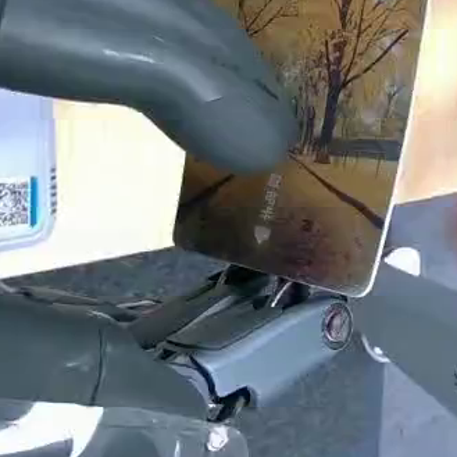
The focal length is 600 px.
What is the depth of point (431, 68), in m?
0.53
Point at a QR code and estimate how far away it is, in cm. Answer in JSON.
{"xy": [6, 197], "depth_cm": 25.0}
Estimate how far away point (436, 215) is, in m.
2.02
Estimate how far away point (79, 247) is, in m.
0.31
